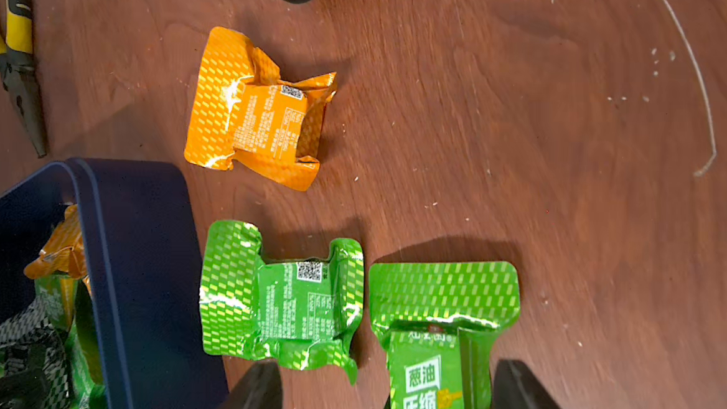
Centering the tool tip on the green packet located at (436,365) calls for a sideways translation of 0.6 inches to the right.
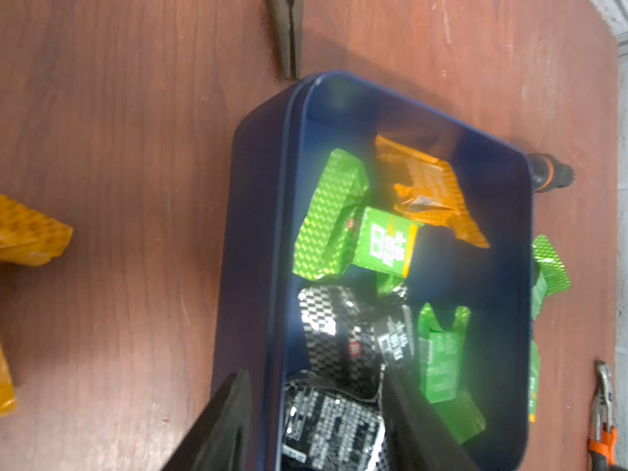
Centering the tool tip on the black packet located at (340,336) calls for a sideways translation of 0.4 inches to the right.
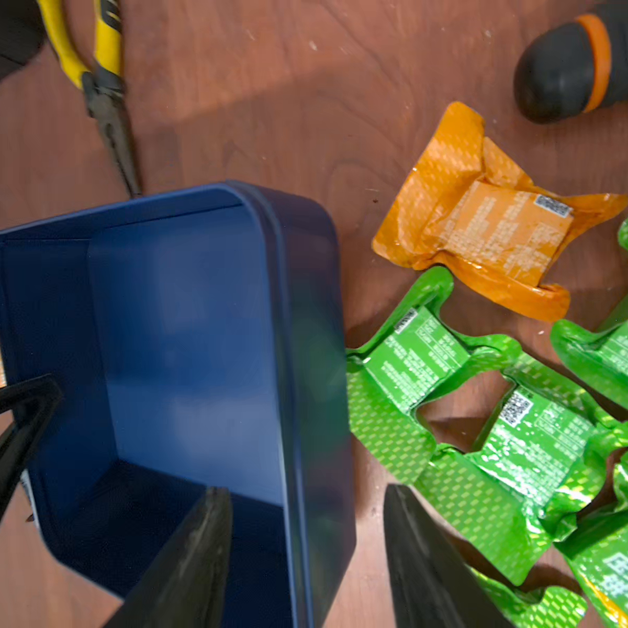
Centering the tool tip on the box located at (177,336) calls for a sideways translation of 3.6 inches to the left.
